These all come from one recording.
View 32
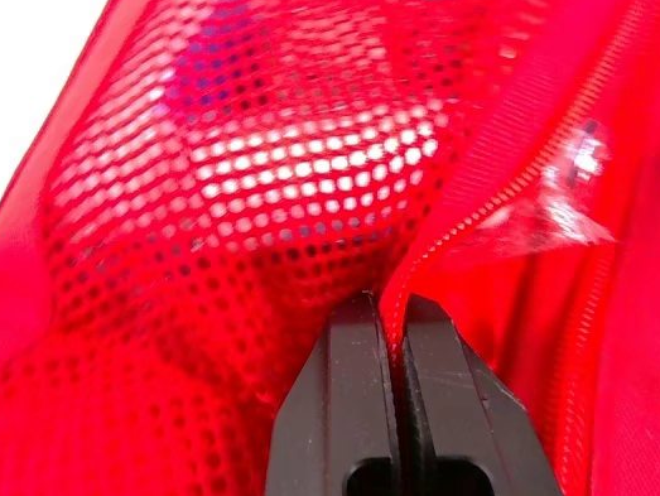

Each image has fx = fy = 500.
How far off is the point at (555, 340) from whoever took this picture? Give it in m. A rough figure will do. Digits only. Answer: 0.10
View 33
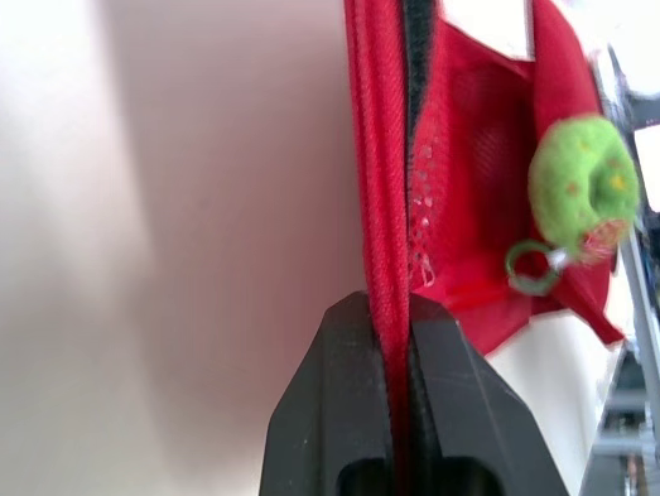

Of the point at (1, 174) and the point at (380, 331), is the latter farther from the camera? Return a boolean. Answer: False
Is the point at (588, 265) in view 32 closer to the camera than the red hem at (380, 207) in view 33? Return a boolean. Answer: False
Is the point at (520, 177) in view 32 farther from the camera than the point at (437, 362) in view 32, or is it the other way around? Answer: point at (520, 177) in view 32
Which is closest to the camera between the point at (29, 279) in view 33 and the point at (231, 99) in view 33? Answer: point at (29, 279) in view 33
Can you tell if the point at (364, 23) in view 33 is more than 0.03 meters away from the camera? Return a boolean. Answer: True
